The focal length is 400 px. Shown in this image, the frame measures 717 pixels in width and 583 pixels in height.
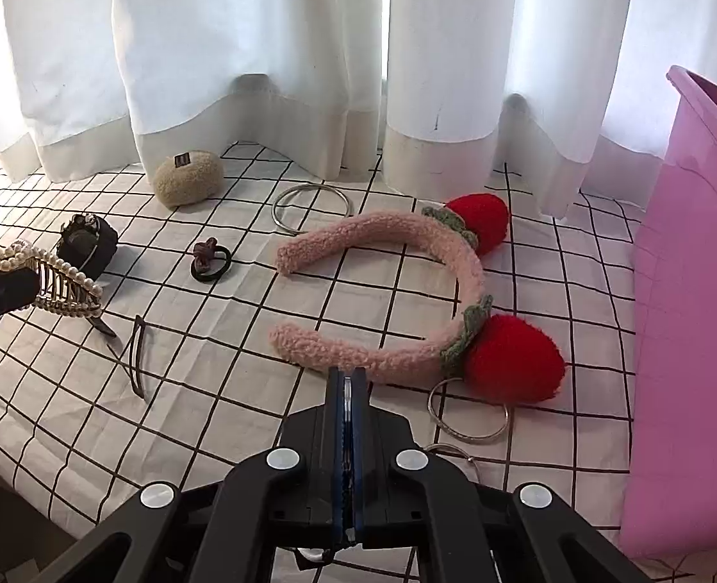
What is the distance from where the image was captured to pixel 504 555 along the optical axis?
0.06 meters

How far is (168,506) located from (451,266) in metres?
0.26

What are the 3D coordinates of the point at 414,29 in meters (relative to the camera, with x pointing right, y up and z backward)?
(0.042, 0.190, -0.241)

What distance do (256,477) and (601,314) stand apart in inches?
11.62

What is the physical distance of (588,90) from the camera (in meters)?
0.24

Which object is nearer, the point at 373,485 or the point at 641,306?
the point at 373,485

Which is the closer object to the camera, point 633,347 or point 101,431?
point 101,431

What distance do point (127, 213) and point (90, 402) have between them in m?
0.22

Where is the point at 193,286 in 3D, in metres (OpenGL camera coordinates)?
(-0.132, 0.004, -0.298)

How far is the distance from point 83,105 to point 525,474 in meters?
0.59

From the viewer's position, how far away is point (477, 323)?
22.9 centimetres

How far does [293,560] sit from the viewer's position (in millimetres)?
175

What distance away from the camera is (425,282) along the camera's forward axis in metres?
0.30

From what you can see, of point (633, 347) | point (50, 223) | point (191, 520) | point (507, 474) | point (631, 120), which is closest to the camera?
point (191, 520)

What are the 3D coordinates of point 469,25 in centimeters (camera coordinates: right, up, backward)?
(8.3, 19.2, -23.2)

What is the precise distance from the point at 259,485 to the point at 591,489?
0.22 metres

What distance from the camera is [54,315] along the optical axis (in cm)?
28.0

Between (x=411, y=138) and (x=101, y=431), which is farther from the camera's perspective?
(x=411, y=138)

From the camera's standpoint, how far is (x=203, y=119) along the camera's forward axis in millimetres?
381

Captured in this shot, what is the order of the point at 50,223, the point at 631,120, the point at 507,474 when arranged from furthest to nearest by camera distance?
the point at 50,223
the point at 631,120
the point at 507,474

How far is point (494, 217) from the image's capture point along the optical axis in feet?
0.99

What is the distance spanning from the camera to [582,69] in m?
0.24

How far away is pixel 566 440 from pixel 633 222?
0.27 metres
